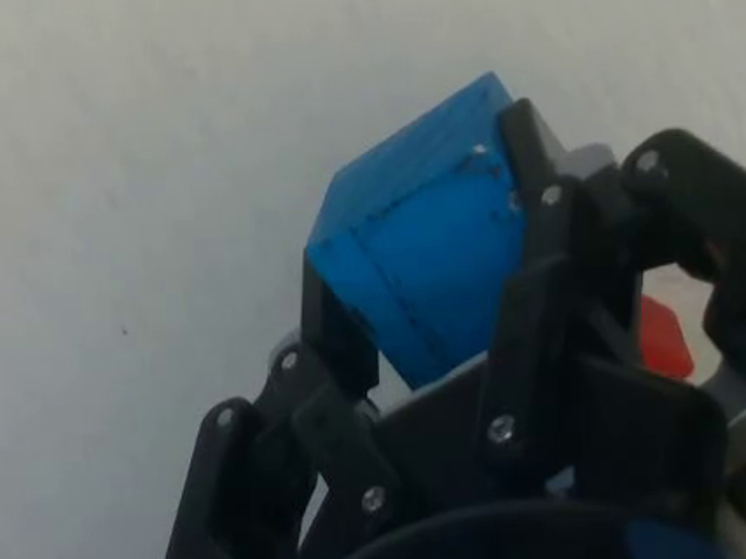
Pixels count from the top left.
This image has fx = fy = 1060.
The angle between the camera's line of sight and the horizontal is 63 deg.
